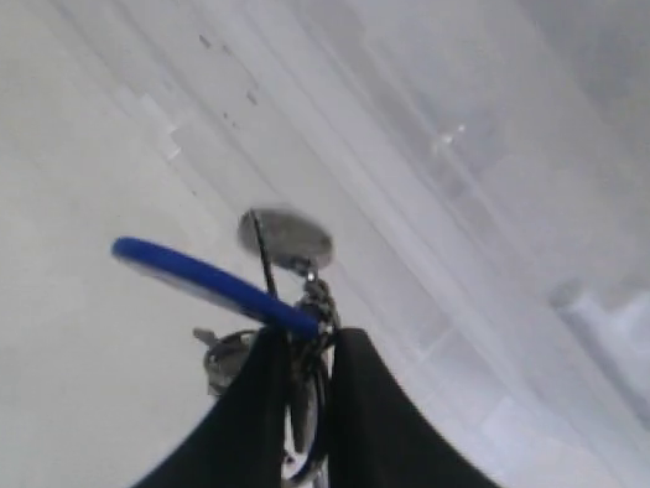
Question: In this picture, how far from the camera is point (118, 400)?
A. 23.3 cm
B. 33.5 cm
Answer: A.

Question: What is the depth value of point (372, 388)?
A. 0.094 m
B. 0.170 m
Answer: A.

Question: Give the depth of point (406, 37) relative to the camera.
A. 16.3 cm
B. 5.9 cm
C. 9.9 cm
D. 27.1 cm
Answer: D.

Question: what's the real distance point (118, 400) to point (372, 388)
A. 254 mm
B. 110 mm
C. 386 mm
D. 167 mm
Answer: D.

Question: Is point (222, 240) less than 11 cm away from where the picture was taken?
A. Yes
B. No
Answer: B.

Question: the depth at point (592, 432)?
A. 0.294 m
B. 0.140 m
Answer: A.

